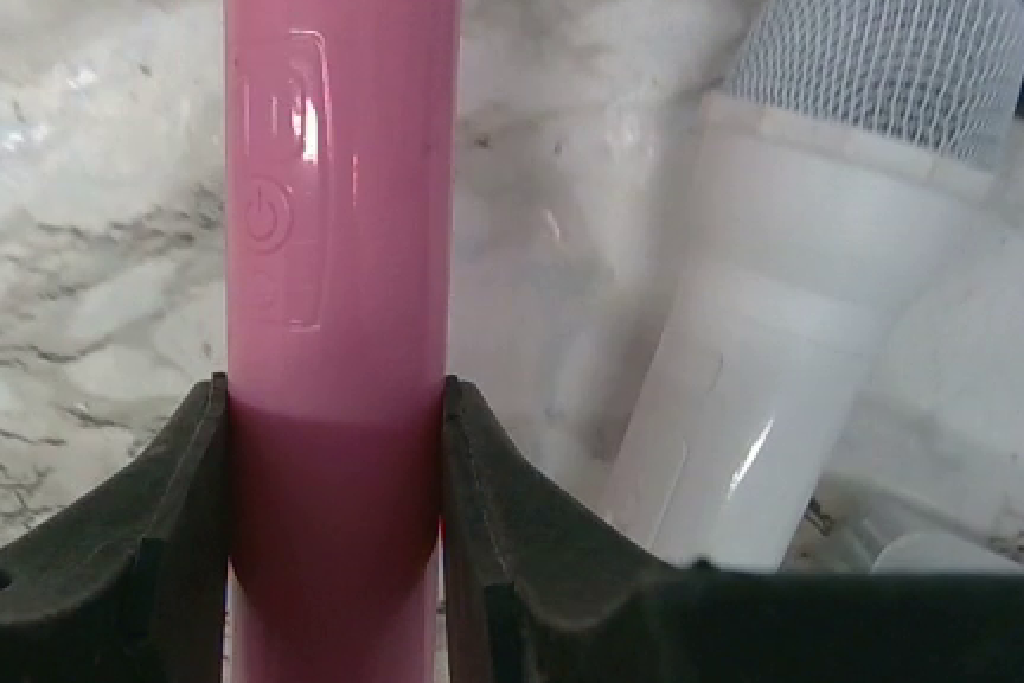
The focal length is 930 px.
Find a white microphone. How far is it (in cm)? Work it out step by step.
Position in the image: (856, 124)
Edge pixels: (694, 191), (901, 308)
Apparent span = sqrt((901 - 694)^2 + (308 - 191)^2) = 238 px
Actual span: about 3.8 cm
Depth = focal length * actual span / apparent span = 930 * 3.8 / 238 = 14.8 cm
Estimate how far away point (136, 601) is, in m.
0.071
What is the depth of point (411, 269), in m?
0.125
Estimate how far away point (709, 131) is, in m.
0.156
